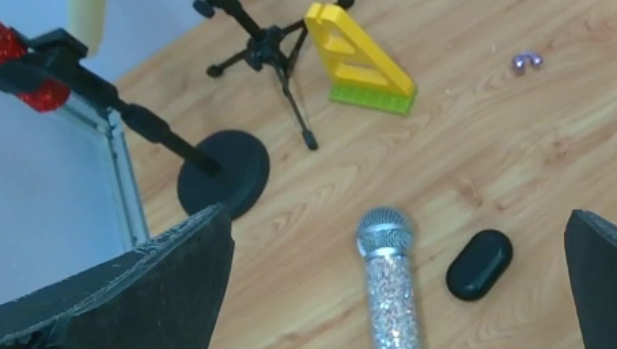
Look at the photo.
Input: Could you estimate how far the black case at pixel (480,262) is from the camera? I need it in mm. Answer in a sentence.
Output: The camera sees the black case at pixel (480,262) at a depth of 475 mm.
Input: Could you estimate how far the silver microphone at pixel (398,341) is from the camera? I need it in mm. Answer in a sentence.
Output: The camera sees the silver microphone at pixel (398,341) at a depth of 469 mm.
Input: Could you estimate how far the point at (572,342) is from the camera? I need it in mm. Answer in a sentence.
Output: The camera sees the point at (572,342) at a depth of 439 mm.
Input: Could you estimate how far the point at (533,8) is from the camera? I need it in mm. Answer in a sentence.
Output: The camera sees the point at (533,8) at a depth of 575 mm.
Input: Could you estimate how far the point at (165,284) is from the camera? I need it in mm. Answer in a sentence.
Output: The camera sees the point at (165,284) at a depth of 112 mm.
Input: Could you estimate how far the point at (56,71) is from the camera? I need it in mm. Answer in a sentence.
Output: The camera sees the point at (56,71) at a depth of 477 mm.
